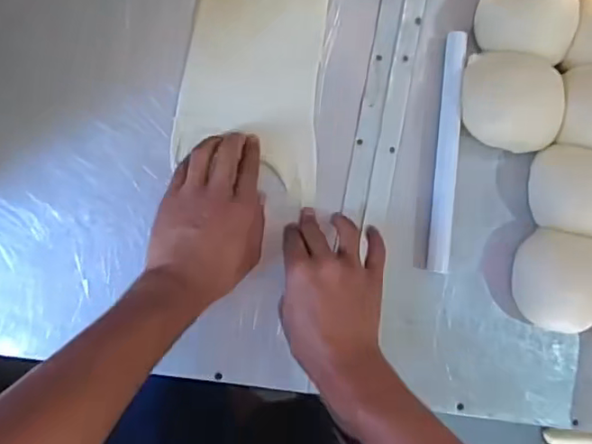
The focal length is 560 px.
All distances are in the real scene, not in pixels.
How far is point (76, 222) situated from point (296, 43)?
268 mm

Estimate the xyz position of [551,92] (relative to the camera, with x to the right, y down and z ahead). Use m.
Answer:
(0.265, -0.134, 0.547)

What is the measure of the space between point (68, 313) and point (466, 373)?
15.44 inches

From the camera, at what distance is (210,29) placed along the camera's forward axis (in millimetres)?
534

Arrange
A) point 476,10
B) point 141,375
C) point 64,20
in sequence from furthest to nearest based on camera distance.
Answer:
1. point 476,10
2. point 64,20
3. point 141,375

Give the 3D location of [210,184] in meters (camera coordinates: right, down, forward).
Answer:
(-0.072, -0.034, 0.486)

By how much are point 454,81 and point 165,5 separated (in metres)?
0.298

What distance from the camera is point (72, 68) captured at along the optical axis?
0.518 metres

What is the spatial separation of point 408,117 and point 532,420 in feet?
1.144

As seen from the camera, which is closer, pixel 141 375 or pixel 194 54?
pixel 141 375

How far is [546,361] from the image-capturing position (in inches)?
23.75

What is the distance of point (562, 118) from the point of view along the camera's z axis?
0.551 meters

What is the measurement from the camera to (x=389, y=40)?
22.15 inches

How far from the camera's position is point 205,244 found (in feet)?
1.546

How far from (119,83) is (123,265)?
0.169m

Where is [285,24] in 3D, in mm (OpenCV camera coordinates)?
(-11, -199, 545)

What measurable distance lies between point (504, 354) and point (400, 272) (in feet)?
0.477

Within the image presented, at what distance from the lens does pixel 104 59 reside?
1.713ft

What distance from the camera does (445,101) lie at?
56.1 cm

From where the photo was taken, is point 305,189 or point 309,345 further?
point 305,189

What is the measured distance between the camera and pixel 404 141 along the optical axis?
0.569m

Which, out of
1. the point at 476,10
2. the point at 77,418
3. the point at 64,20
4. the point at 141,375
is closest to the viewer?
the point at 77,418

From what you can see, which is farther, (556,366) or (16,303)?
(556,366)
